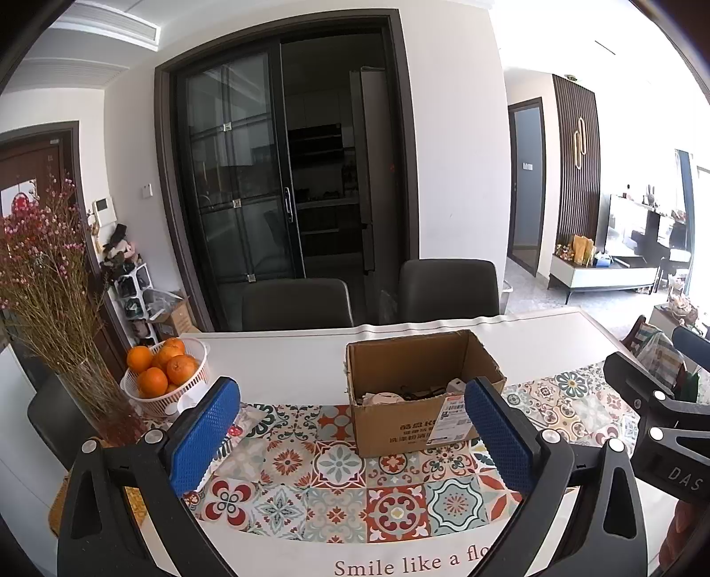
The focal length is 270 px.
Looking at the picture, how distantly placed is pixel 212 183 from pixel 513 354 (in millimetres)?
1790

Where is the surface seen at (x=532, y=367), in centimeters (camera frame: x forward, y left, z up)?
(55.8, -45.0, -16.4)

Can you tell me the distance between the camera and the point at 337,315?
2.758ft

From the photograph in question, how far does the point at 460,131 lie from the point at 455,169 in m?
0.237

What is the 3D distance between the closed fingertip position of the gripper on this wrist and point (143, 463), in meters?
0.100

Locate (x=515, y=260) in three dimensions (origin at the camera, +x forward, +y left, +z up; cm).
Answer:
(323.6, -225.0, 57.2)

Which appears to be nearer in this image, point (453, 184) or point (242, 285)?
point (453, 184)

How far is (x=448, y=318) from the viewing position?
3.090 ft

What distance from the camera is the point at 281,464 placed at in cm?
41.6

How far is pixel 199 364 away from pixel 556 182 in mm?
3156

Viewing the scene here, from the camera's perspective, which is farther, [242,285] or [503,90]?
[242,285]

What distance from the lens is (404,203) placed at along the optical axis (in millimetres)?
1508

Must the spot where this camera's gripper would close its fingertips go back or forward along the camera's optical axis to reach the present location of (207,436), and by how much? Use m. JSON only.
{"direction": "back", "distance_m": 0.048}

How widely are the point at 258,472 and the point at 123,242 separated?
1.938 metres

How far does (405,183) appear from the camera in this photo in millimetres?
1400

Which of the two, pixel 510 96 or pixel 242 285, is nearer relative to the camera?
pixel 242 285

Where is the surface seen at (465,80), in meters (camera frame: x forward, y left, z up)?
(1.059, -0.639, 1.248)

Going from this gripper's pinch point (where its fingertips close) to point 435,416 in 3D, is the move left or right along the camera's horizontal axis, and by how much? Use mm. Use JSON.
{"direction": "right", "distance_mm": 125}

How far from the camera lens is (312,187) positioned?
331.1 centimetres

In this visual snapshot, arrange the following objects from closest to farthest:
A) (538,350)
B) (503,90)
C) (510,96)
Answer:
1. (538,350)
2. (503,90)
3. (510,96)

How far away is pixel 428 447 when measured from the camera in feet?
1.367

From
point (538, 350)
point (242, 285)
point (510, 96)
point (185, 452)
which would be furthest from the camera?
point (510, 96)

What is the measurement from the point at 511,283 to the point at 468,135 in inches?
76.69

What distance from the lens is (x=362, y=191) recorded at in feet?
5.358

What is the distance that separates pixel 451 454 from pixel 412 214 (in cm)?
129.9

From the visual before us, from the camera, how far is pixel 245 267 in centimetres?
173.7

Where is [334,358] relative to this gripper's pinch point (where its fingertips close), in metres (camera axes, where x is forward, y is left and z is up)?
(0.553, 0.044, -0.110)
